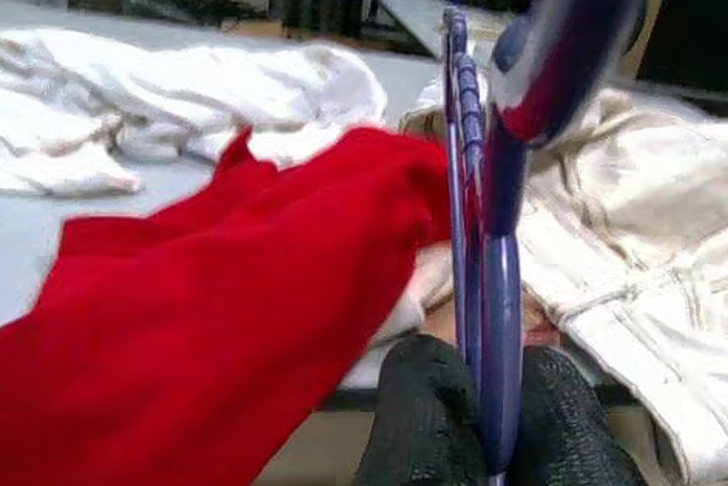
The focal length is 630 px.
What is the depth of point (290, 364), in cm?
25.8
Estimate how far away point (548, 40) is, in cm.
4.8
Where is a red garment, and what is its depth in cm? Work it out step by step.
Location: (111, 421)
Edge pixels: (32, 312), (255, 474)
Apparent size = sqrt((255 - 32)^2 + (474 - 312)^2) = 276 px
True size: about 10.5 cm
Distance = focal length * true size / apparent size = 630 * 10.5 / 276 = 24.0 cm
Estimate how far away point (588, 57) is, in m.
0.05
